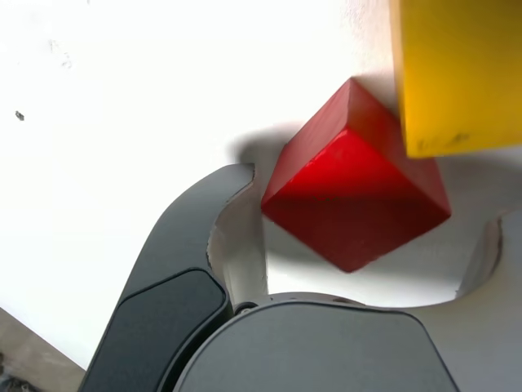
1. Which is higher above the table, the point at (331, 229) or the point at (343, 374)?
It's the point at (343, 374).
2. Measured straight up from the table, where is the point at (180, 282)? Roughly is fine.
Its height is 8cm.
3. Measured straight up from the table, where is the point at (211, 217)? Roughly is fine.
Its height is 6cm.
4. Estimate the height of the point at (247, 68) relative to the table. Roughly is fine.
Its height is 0cm.
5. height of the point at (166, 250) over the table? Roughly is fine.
It's 7cm up.
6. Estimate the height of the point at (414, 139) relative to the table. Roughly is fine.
Its height is 4cm.
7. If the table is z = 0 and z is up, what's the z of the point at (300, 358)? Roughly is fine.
Its height is 9cm.
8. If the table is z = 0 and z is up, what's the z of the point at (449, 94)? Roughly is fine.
Its height is 4cm.
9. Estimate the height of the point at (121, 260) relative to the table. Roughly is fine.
It's 0cm up.
